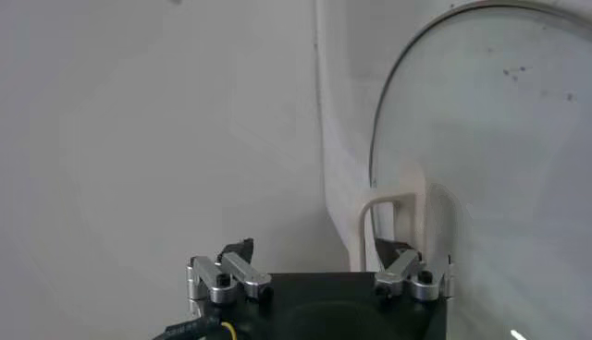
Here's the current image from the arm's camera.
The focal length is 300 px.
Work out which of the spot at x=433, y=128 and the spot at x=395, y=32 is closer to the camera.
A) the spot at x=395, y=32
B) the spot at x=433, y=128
B
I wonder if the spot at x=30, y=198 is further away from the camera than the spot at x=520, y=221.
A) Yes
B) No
A
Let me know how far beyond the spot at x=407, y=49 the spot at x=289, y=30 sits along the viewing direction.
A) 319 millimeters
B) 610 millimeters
A
